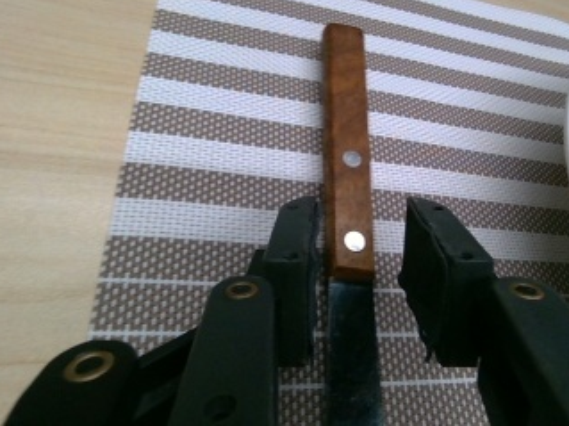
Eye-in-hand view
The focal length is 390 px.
Depth estimate for the striped placemat, please. Measure in centimetres. Tell me briefly.
Answer: 18.1 centimeters, roughly.
I'd like to know the width of the wooden handle. Measure in centimetres. Tell me briefly.
Answer: About 1.3 centimeters across.
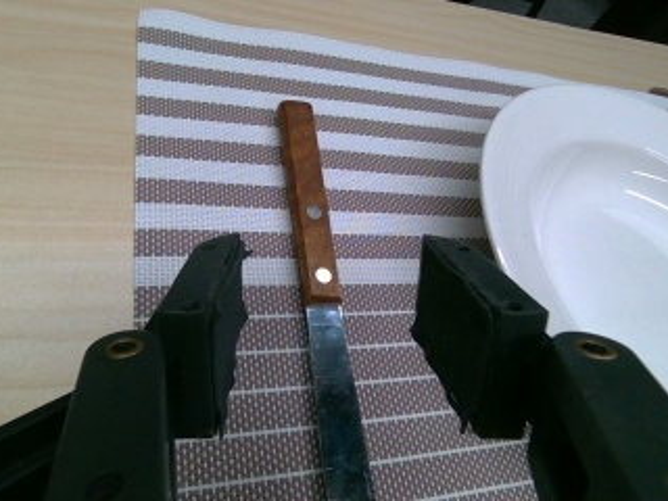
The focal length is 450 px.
Depth estimate for the striped placemat, please. Measure in centimetres. Tell me briefly.
Answer: 24.1 centimeters, roughly.
